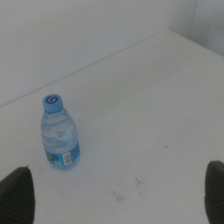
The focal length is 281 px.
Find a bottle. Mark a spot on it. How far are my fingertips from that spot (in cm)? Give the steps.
Where the fingertips would meet: pixel (122, 180), depth ≈ 11.9 cm
Bottle: pixel (60, 132), depth ≈ 47.9 cm
Forward = object depth − fingertip depth = 47.9 − 11.9 = 36.0 cm
Right of the fingertips ≈ -9.5 cm
Down from the fingertips ≈ 0.5 cm
Straight-line distance = √(forward² + right² + down²) = √(36.0² + (-9.5)² + 0.5²) = 37.2 cm
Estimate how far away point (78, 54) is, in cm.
74.1
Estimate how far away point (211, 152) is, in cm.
55.0
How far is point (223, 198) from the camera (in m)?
0.102
